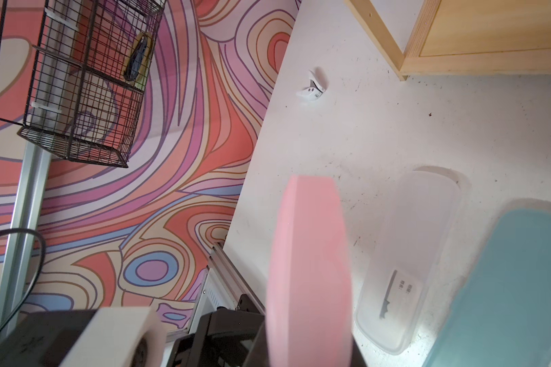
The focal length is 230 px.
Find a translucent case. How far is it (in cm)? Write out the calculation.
Position in the image: (410, 253)
Edge pixels: (374, 344), (435, 173)
Size in pixels = sqrt((435 - 374)^2 + (344 - 173)^2) = 182 px
Real size: about 21.8 cm
Depth = focal length * real size / size in pixels = 230 * 21.8 / 182 = 27.5 cm
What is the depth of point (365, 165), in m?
0.367
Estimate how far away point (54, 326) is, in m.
0.083
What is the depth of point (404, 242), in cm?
30.4
